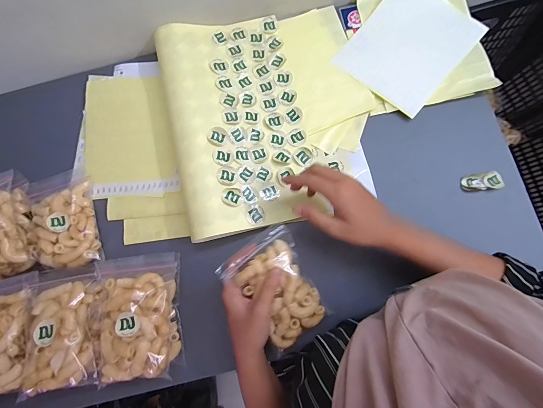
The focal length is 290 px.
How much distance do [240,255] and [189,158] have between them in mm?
149

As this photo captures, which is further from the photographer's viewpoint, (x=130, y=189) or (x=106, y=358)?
(x=130, y=189)

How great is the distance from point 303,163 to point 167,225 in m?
0.22

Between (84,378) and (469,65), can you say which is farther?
(469,65)

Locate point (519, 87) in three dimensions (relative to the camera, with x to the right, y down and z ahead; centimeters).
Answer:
(62.6, -29.4, 72.0)

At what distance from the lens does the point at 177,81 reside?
0.41 m

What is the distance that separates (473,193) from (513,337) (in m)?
0.27

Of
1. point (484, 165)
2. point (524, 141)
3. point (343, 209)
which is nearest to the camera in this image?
point (343, 209)

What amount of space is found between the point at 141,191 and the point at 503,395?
0.44 m

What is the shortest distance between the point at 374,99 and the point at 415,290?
28.6 cm

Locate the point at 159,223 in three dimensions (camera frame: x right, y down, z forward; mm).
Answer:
(-165, 28, 421)

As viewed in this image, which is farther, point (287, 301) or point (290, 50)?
point (290, 50)

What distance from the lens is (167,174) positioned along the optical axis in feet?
1.41

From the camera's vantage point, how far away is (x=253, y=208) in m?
0.39

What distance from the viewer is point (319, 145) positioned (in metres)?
0.42

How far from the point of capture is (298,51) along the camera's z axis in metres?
0.45

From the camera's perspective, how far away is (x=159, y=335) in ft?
1.11

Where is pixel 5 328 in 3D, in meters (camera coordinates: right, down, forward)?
(-0.324, 0.151, 0.347)

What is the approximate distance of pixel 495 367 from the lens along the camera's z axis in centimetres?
18.3

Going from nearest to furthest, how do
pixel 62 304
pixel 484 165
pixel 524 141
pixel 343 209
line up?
pixel 343 209
pixel 62 304
pixel 484 165
pixel 524 141

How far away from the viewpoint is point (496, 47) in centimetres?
66.0

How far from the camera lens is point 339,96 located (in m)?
0.43

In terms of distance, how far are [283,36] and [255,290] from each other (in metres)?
0.39
